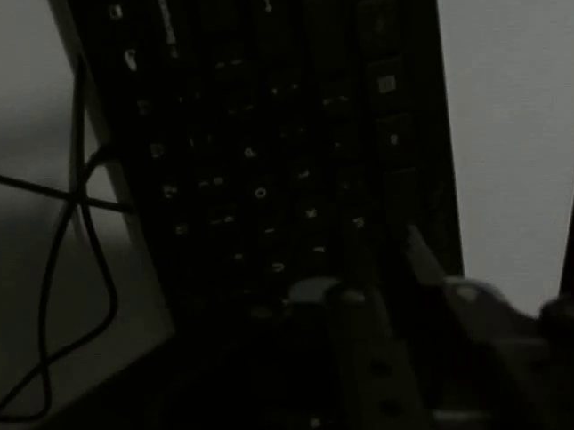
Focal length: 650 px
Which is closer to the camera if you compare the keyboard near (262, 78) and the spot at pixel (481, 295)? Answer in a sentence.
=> The spot at pixel (481, 295) sits closer.
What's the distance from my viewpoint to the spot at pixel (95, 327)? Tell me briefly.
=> Approximately 339 millimetres.
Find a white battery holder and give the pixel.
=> This image doesn't seem to have a white battery holder in it.
